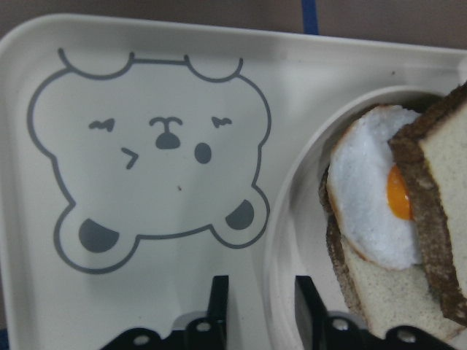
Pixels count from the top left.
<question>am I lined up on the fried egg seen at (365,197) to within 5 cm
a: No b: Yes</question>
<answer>a: No</answer>
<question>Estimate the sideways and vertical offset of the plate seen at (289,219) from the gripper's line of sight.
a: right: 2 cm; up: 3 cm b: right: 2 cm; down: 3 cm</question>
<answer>a: right: 2 cm; up: 3 cm</answer>
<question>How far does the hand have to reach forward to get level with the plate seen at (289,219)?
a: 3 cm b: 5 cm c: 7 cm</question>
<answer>a: 3 cm</answer>
